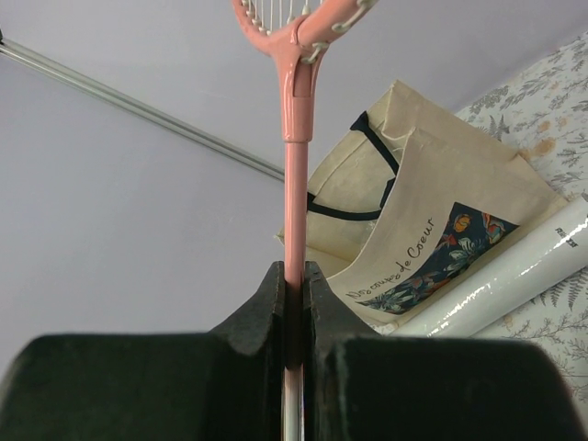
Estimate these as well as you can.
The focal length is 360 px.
what is distance of pixel [450, 178] to the camera
Measure in cm.
=> about 42.0 centimeters
Does the white tube located at [514, 277] fall at a range of less than 60 centimeters from the camera?
=> yes
What's the camera depth reading for the racket located at [296, 120]? Measure in cm.
=> about 10.0 centimeters
Which one's nearer, pixel [99, 328] or pixel [506, 177]?
=> pixel [506, 177]
Between pixel [525, 375] and the beige tote bag located at [432, 211], which is at greater depth?
=> the beige tote bag located at [432, 211]
Of pixel [441, 197] and pixel [265, 257], which sits deeper in the scene?
=> pixel [265, 257]
Can you tell how far pixel [458, 209] is from the camera? Measure in cm.
=> about 44.1 centimeters
